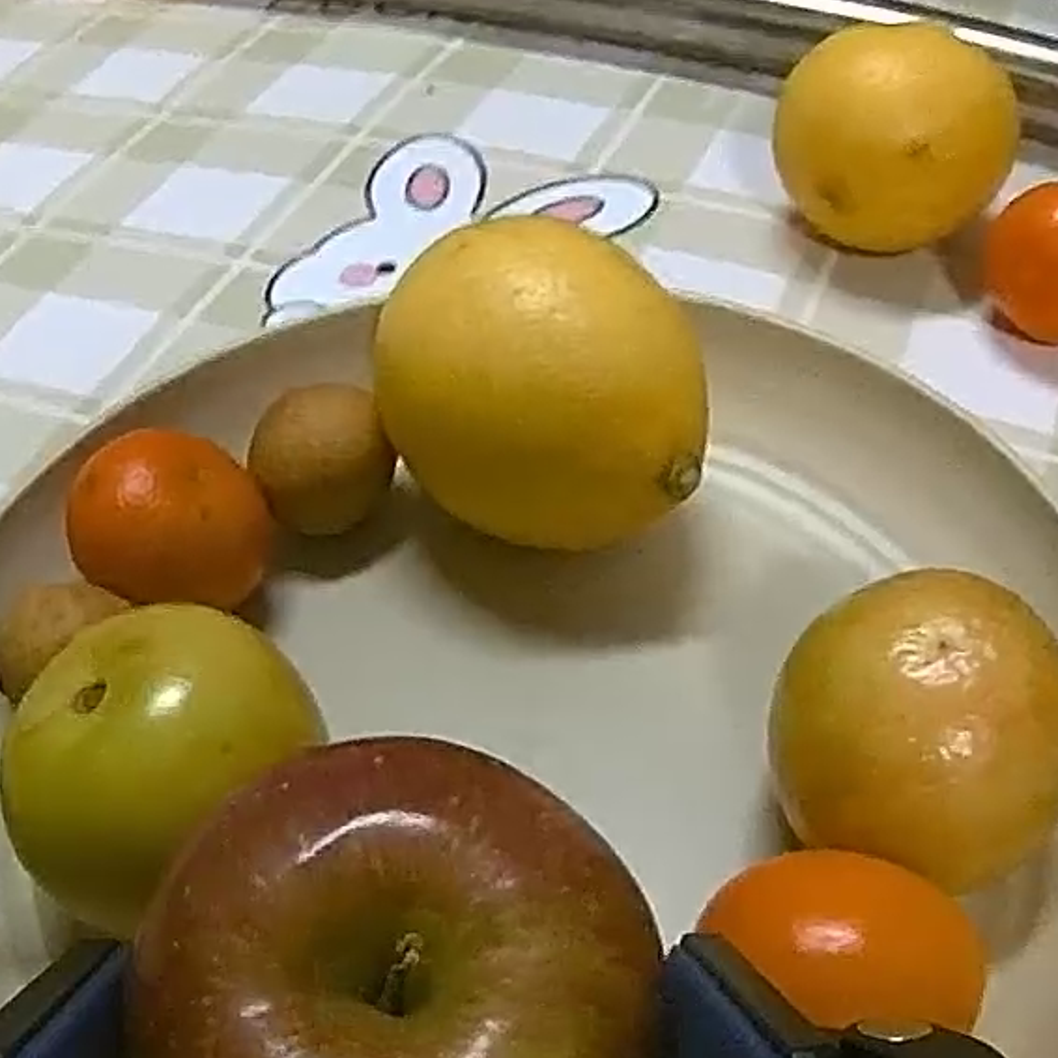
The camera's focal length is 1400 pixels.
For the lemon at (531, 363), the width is 0.054 m.
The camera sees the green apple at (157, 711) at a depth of 0.182 m.
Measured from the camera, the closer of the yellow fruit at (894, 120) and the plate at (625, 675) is the plate.
